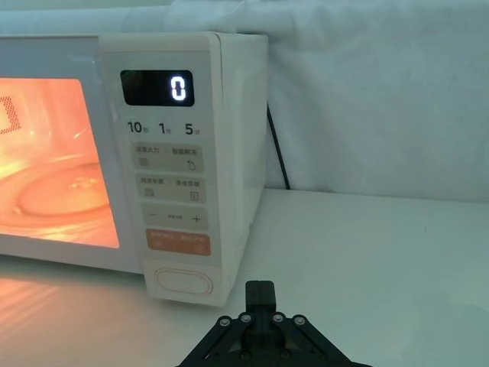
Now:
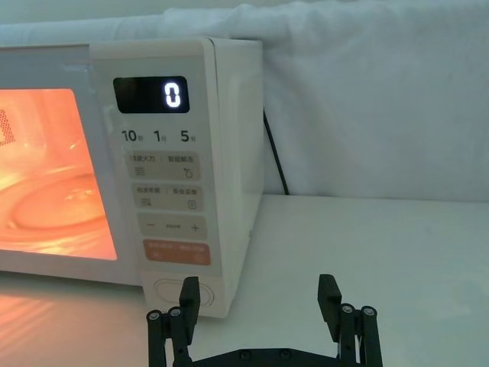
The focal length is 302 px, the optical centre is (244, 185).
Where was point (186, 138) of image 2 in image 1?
[190, 131]
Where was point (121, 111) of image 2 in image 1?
[127, 103]
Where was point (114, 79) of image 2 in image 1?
[122, 71]
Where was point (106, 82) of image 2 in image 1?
[114, 73]
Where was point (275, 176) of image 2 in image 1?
[277, 170]
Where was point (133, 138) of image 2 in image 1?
[138, 130]
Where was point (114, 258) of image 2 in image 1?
[117, 245]
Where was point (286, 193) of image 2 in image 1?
[288, 187]
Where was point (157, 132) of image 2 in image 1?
[161, 125]
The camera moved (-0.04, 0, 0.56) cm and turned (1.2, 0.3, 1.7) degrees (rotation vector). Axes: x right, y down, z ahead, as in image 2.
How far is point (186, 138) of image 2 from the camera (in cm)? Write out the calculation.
Match in image 1: (190, 131)
Lens distortion: small
Without the rotation = (190, 131) rotated by (-1.2, -0.3, -1.7) degrees = (187, 139)
Disparity in x = 187 - 186 = 1 px, too small to triangulate
Estimated depth ≈ 21.1 cm
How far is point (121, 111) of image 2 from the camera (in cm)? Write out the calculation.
Match in image 1: (127, 103)
Lens distortion: small
Without the rotation = (127, 103) rotated by (-1.2, -0.3, -1.7) degrees = (124, 113)
Disparity in x = 124 - 121 = 3 px, too small to triangulate
Estimated depth ≈ 21.0 cm
